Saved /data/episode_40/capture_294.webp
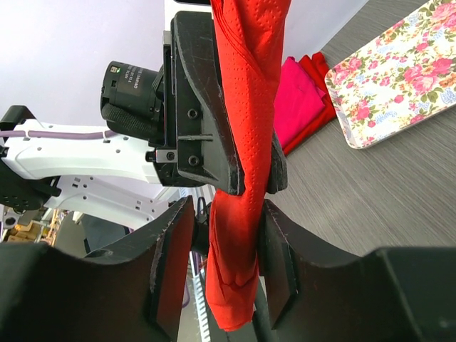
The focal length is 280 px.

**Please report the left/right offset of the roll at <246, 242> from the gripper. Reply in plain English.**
About 1.1 cm to the right, I think.

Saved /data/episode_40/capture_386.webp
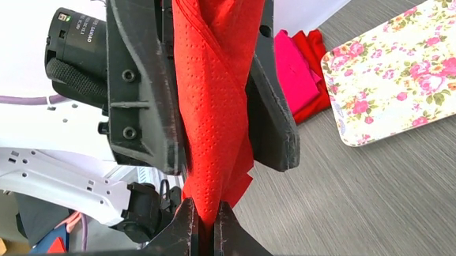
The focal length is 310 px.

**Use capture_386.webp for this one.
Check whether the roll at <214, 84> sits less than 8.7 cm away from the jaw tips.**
Yes.

